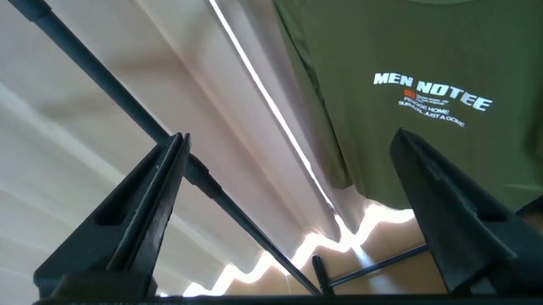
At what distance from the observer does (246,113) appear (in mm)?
625

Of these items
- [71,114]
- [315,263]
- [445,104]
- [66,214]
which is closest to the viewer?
[445,104]

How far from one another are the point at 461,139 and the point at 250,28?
369 millimetres

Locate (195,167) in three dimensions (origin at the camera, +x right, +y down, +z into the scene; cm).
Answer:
(-10.5, 2.1, 39.6)

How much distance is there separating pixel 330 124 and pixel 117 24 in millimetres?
430

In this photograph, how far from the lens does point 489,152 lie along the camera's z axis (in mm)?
362

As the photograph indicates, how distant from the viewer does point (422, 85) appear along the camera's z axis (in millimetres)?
361

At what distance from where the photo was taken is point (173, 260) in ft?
3.106

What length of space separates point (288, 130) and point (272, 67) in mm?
176

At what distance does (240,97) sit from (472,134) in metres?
0.412

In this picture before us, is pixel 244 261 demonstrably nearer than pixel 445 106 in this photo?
No

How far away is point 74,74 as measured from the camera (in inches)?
18.91

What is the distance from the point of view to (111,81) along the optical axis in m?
0.301

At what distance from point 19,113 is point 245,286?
0.956 m

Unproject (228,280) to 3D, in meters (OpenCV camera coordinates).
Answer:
(-0.166, 0.527, 1.129)

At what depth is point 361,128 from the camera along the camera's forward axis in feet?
1.695

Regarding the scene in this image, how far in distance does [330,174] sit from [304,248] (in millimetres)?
437

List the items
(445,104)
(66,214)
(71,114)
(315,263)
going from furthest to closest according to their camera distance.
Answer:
(315,263)
(66,214)
(71,114)
(445,104)

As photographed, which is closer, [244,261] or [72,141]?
[72,141]

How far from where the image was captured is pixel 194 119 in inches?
23.17

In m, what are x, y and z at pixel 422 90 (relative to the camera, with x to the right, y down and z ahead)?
(0.208, -0.085, 0.369)

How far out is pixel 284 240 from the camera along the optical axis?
94.8 centimetres
